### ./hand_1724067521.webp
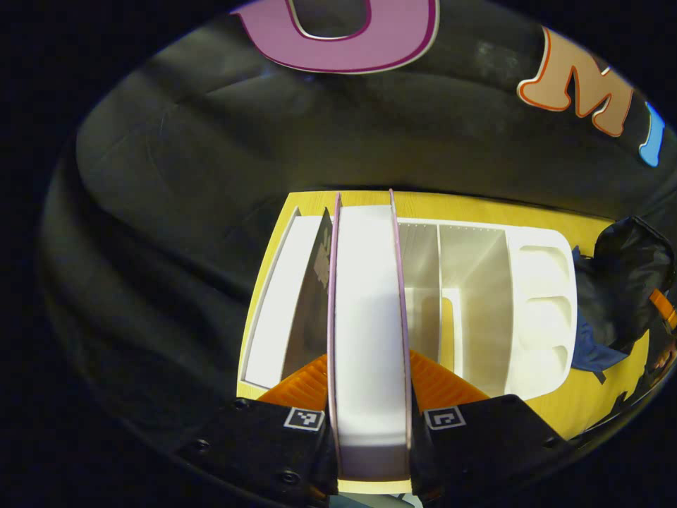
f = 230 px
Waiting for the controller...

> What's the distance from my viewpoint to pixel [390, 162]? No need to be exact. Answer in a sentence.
Relative to the camera, pixel [390, 162] sits at a depth of 37 cm.
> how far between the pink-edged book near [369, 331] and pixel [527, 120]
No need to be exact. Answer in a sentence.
The estimated distance from pixel [527, 120] to the pink-edged book near [369, 331] is 40 cm.
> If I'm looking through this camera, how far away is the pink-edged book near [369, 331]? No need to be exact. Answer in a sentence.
From where the picture was taken, the pink-edged book near [369, 331] is about 10 cm away.
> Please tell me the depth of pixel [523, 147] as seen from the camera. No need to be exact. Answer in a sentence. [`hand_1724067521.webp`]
In camera coordinates, pixel [523, 147] has a depth of 25 cm.
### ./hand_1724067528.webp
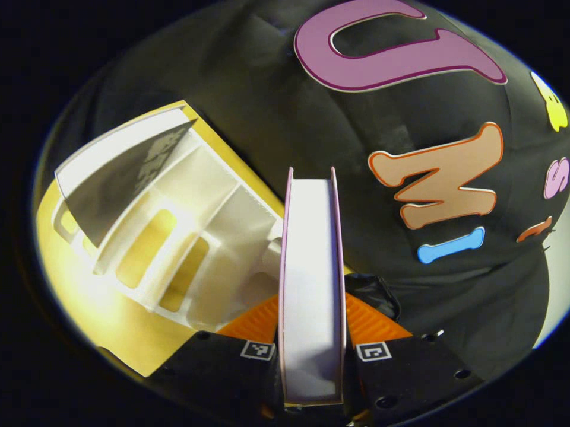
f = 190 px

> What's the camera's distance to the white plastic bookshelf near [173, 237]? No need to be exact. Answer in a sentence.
The distance from the camera to the white plastic bookshelf near [173, 237] is 32 cm.
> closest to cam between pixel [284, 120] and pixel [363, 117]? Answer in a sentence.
Between pixel [284, 120] and pixel [363, 117], the lens is nearest to pixel [363, 117].
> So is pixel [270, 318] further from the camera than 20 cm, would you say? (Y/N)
N.
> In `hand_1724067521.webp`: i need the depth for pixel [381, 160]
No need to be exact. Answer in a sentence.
From the look of it, pixel [381, 160] is 37 cm from the camera.
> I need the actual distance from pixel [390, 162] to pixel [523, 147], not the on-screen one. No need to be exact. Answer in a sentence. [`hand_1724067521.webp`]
The distance of pixel [390, 162] from pixel [523, 147] is about 25 cm.
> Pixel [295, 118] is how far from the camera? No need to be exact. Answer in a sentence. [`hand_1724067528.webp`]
Pixel [295, 118] sits 32 cm from the camera.
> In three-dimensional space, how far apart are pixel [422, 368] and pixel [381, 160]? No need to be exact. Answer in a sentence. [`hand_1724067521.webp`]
The vector from pixel [422, 368] to pixel [381, 160] has a length of 38 cm.
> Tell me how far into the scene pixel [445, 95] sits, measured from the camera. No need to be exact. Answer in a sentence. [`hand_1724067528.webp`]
Pixel [445, 95] lies at roughly 17 cm from the camera.
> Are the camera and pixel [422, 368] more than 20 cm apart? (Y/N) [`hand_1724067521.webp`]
N.
